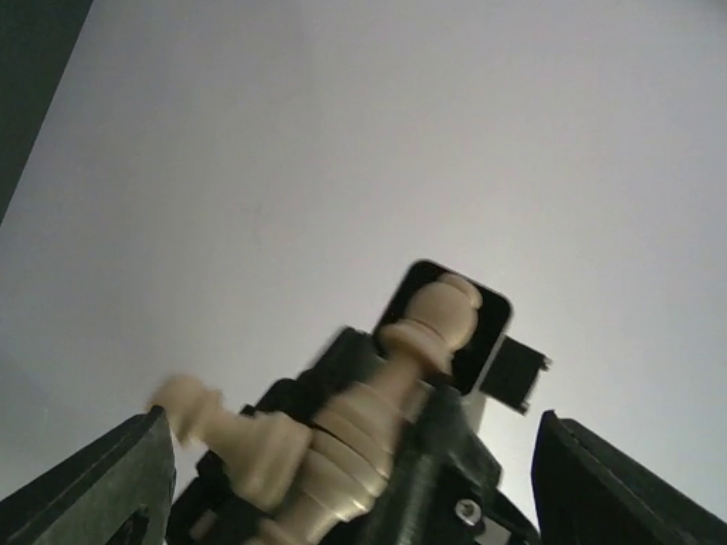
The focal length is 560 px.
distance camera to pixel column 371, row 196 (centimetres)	57
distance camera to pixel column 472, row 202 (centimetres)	58
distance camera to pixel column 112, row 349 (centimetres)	56
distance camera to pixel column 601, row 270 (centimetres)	62
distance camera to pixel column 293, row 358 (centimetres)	59
